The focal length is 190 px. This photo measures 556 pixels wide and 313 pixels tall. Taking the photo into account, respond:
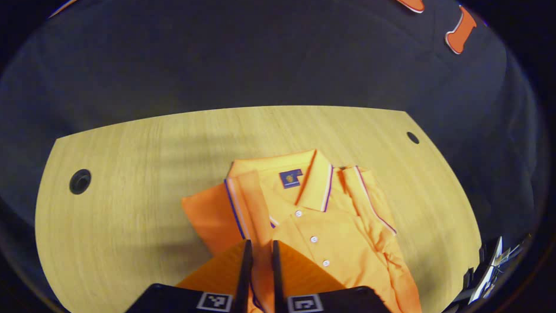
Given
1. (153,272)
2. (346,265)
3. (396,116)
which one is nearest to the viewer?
(153,272)

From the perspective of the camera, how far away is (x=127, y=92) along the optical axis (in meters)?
0.241

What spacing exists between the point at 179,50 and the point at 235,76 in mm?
116

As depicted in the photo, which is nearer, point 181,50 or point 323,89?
point 181,50

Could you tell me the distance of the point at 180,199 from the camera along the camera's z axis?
24.5cm

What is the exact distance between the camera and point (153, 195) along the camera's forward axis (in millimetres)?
235

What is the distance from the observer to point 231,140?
1.125 ft

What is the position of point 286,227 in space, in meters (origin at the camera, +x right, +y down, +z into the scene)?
(0.013, 0.111, 0.246)

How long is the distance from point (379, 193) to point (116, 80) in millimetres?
520

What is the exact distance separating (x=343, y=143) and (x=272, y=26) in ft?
0.984

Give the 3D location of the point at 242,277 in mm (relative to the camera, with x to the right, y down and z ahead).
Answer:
(-19, 76, 84)

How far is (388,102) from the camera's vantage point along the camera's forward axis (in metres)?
0.510

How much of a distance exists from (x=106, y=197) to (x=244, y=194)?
252mm

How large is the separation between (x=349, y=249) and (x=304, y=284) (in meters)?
0.198

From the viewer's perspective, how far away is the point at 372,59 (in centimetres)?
33.0

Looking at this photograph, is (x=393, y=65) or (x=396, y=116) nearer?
(x=393, y=65)

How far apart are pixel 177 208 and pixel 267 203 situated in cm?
13.2

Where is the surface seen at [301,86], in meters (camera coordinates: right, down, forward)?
(0.051, -0.171, 0.380)

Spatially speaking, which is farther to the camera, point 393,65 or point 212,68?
point 393,65

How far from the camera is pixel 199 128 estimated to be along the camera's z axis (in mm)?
346

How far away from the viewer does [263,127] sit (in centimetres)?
38.1

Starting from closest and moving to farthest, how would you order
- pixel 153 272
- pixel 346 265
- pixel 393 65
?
1. pixel 153 272
2. pixel 346 265
3. pixel 393 65

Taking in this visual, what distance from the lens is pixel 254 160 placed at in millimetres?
314
